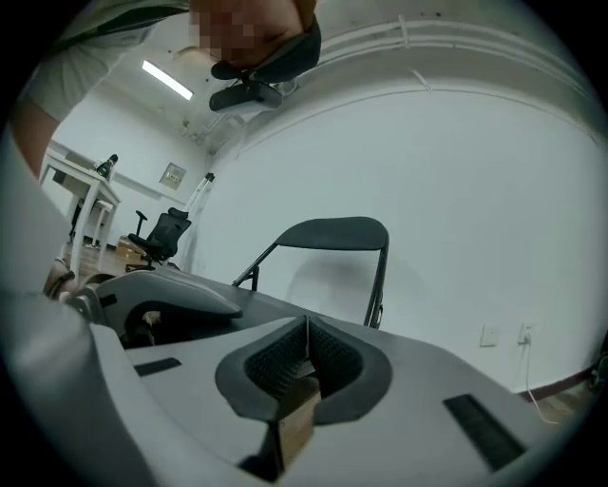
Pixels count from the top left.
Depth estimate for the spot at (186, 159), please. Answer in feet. 8.3 feet.
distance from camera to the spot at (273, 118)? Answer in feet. 5.7 feet.
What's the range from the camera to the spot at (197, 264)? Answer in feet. 5.3 feet.
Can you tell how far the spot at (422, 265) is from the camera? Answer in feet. 1.6 feet.
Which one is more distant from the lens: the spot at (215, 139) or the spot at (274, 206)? The spot at (215, 139).
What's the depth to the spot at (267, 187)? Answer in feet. 3.9 feet.
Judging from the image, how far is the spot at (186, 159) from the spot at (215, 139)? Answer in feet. 2.7 feet.
